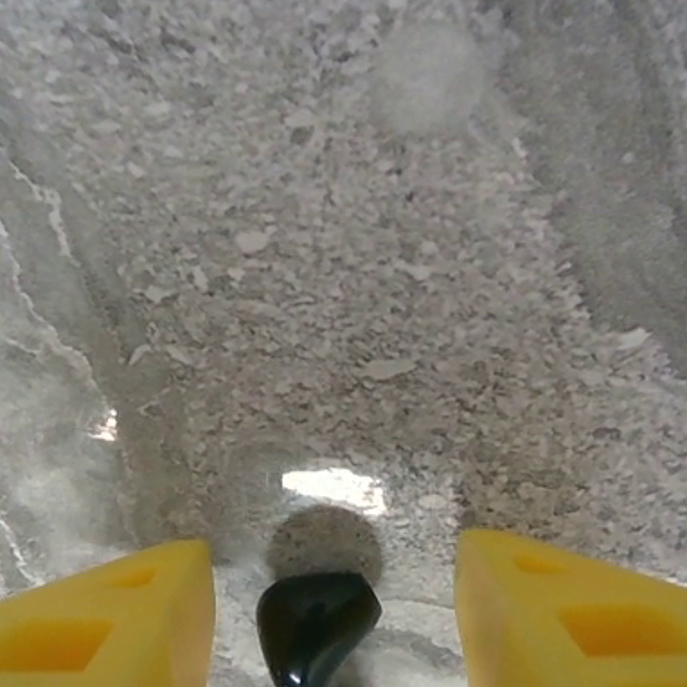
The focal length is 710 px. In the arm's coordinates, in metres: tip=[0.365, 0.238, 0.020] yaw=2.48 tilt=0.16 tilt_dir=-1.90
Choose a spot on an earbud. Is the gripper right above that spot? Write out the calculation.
Earbud: at (315, 633)
Where the gripper would land: (335, 552)
Offset right in the picture ≈ -0.002 m
Offset up in the picture ≈ -0.007 m
Picture right, in the arm's axes = (cos(yaw), sin(yaw)) = (cos(2.48), sin(2.48)) = (-0.789, 0.614)
Picture up, in the arm's axes = (-sin(yaw), cos(yaw)) = (-0.614, -0.789)
Move = offset right × picture right + offset up × picture up = -0.002 × (-0.789, 0.614) + (-0.007) × (-0.614, -0.789) = (0.006, 0.004) m
New position = tip + move = (0.365, 0.238) + (0.006, 0.004) = (0.371, 0.242) m
Length of the move = √(0.006² + 0.004²) = 0.007 m
Lined up (within 0.02 m)? 0.007 < 0.02, so yes
